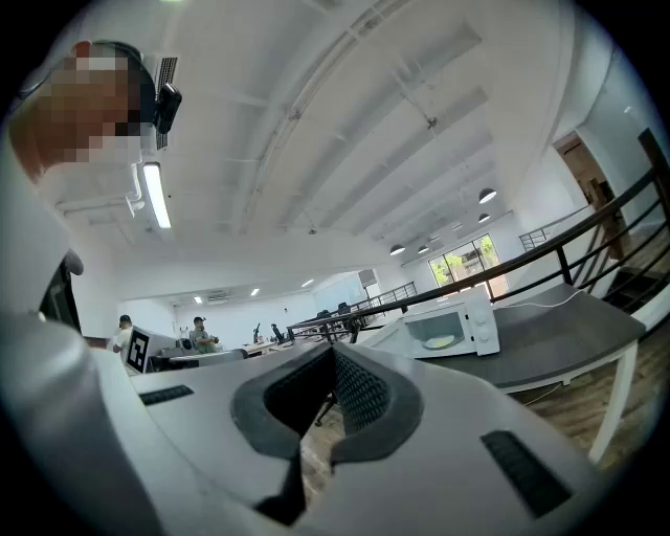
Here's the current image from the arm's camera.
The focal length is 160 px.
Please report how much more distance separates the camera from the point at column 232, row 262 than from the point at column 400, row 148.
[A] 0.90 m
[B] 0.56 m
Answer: B
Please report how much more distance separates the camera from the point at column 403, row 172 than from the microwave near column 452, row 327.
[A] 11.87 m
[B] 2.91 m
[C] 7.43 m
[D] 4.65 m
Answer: B
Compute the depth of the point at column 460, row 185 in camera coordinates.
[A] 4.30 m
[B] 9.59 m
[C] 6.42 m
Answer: A
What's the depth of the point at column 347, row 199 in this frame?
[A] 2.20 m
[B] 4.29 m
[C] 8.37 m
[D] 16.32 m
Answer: B
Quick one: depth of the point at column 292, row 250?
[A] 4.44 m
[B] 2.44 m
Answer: A
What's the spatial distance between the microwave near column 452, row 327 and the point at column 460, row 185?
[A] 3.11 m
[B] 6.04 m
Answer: B
